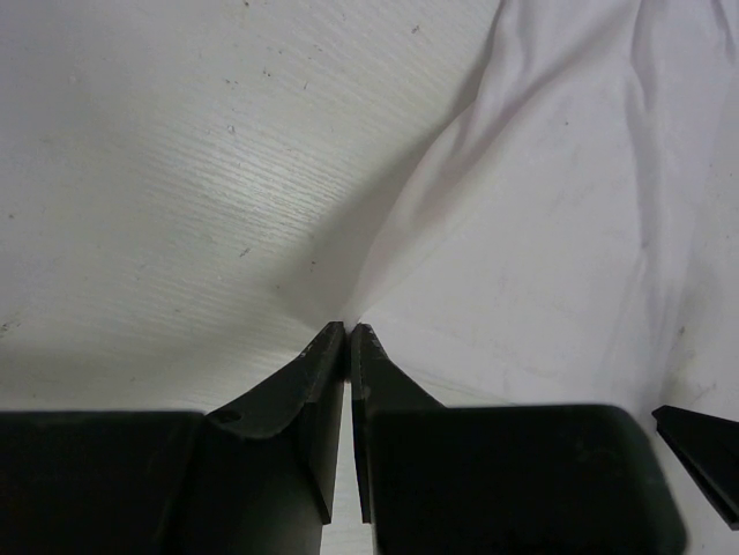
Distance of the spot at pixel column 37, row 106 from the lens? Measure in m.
0.134 metres
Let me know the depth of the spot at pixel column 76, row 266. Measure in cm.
14.3 centimetres
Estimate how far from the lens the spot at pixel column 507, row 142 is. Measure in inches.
9.5 inches
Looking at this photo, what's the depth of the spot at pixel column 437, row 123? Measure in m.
0.214 metres
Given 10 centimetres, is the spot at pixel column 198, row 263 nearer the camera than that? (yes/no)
No
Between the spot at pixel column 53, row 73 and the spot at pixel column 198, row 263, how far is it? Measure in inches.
2.8 inches
